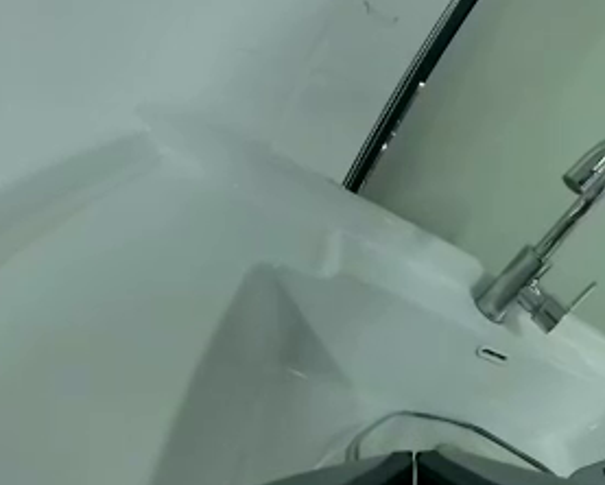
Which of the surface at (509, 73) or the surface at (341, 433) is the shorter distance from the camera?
Of the surface at (341, 433) and the surface at (509, 73), the one nearer the lens is the surface at (341, 433).
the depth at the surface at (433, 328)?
Seen from the camera, the surface at (433, 328) lies at a depth of 0.345 meters.
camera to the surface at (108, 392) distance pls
As far as I can tell, the surface at (108, 392) is 0.162 meters from the camera.
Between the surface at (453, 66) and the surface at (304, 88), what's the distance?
The Euclidean distance from the surface at (453, 66) to the surface at (304, 88) measures 0.251 meters.
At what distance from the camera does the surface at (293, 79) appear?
The surface at (293, 79) has a depth from the camera of 0.375 meters.
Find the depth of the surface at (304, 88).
The depth of the surface at (304, 88) is 0.377 meters.
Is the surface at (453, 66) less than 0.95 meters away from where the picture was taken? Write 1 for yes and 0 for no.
1
